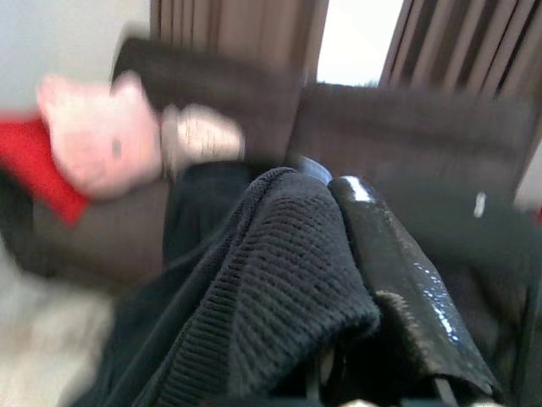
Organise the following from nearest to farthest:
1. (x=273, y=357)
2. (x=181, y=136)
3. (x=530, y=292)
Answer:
1. (x=273, y=357)
2. (x=530, y=292)
3. (x=181, y=136)

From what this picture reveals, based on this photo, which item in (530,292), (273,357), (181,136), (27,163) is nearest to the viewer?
(273,357)

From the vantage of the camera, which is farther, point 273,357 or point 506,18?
point 506,18

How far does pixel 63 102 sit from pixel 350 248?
1.091 m

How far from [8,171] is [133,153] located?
38.5 centimetres

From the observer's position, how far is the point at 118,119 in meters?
1.033

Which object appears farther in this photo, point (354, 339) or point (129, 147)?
point (129, 147)

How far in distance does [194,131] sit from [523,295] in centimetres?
103.6

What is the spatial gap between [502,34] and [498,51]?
59 millimetres

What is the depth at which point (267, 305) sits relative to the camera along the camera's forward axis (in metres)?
0.069

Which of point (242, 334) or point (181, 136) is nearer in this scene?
point (242, 334)

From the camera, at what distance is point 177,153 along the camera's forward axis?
115.7 centimetres

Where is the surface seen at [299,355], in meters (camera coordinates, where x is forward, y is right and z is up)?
(0.064, 0.005, -0.029)

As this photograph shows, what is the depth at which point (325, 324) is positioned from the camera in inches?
2.57

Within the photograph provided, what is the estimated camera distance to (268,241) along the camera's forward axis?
0.230ft

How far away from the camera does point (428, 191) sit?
82.8 centimetres

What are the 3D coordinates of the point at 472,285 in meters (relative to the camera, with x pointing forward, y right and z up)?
(0.911, 0.538, -0.231)

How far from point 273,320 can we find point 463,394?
1.46 inches

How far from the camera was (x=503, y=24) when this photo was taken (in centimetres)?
128.3

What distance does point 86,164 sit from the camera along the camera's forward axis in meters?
0.951

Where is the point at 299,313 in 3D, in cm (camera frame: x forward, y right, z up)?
(6.7, 0.6, -2.2)

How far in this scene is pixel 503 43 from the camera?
51.58 inches

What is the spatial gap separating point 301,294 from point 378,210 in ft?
0.080
